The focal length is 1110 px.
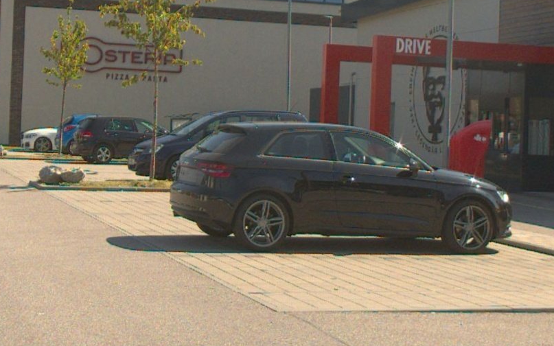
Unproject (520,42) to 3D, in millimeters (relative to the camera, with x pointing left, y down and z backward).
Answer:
(-6518, -3354, -30476)

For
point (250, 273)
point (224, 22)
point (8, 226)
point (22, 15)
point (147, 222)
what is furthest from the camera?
point (224, 22)

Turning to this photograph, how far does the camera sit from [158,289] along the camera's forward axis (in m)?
9.60

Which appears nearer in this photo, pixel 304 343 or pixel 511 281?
pixel 304 343

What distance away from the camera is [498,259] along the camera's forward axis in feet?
43.1

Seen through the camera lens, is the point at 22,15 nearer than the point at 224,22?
Yes

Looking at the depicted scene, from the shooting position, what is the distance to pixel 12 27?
47.3 metres

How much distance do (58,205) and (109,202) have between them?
1381 mm

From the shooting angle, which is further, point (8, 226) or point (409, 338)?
point (8, 226)

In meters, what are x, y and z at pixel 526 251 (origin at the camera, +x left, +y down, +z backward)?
(-3.02, 0.91, -13.99)

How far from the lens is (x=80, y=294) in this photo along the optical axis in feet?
30.3

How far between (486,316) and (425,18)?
2762 cm

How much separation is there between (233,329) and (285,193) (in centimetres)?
475

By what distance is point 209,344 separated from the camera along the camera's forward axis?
7.29 m

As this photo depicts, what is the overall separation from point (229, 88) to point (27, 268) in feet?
132

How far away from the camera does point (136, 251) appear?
1220cm

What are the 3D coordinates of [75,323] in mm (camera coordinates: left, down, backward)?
(1452, 1033, -7934)

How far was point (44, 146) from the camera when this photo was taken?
141 ft

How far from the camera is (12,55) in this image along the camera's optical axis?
47.3 metres

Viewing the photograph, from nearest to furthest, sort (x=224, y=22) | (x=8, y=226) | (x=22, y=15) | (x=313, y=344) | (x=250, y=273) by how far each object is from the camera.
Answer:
(x=313, y=344), (x=250, y=273), (x=8, y=226), (x=22, y=15), (x=224, y=22)

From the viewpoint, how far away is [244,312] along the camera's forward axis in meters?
8.52

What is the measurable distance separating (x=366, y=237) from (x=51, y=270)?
13.4 feet

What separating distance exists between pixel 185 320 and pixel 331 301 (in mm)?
1508
